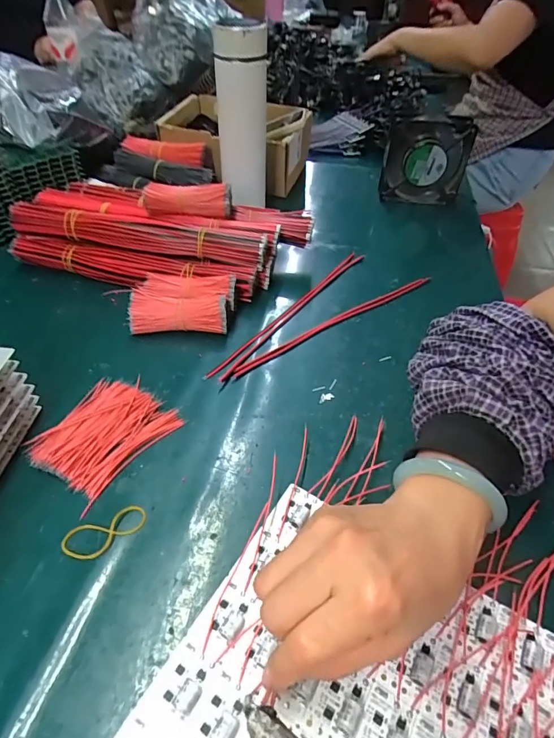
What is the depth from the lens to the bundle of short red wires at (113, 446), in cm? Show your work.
Edges: (57, 477), (149, 393)
Actual size across the line of sight: about 10.3 cm
Apparent size = sqrt((149 - 57)^2 + (477 - 393)^2) = 125 px
Focal length: about 430 px
Depth = focal length * actual size / apparent size = 430 * 10.3 / 125 = 35.4 cm
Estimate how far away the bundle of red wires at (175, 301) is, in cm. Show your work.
Edges: (129, 304), (233, 304)
Actual size across the line of sight: about 11.1 cm
Apparent size = 233 - 129 = 104 px
Depth = focal length * actual size / apparent size = 430 * 11.1 / 104 = 45.9 cm
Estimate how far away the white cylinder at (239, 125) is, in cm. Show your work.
Edges: (239, 20), (239, 206)
Actual size across the line of sight: about 26.6 cm
Apparent size = 206 - 20 = 186 px
Depth = focal length * actual size / apparent size = 430 * 26.6 / 186 = 61.5 cm
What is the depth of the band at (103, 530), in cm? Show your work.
Edges: (61, 552), (146, 519)
Actual size across the line of sight: about 6.3 cm
Apparent size = sqrt((146 - 61)^2 + (552 - 519)^2) = 91 px
Depth = focal length * actual size / apparent size = 430 * 6.3 / 91 = 29.8 cm
